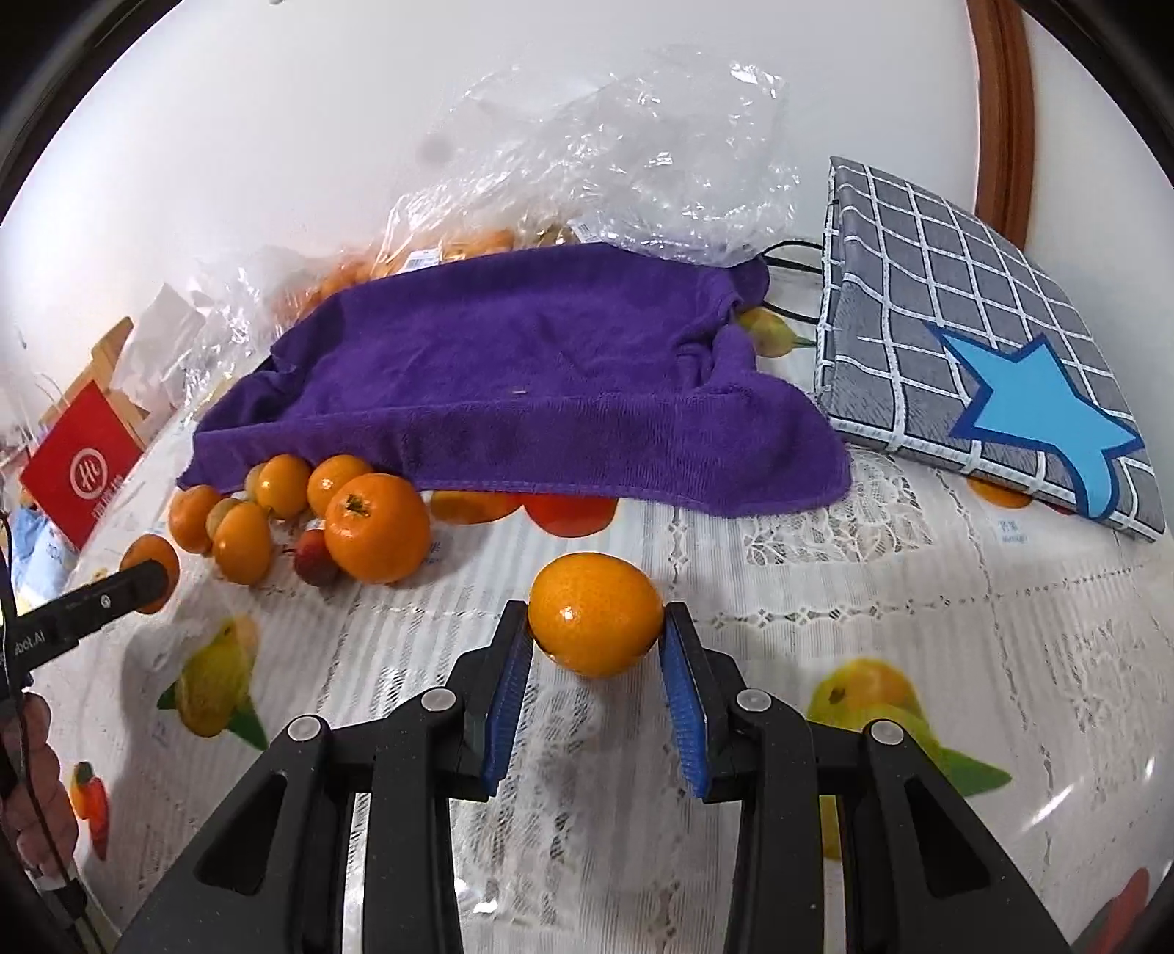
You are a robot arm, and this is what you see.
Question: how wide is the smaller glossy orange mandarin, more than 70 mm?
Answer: No

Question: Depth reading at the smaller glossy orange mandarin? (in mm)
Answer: 103 mm

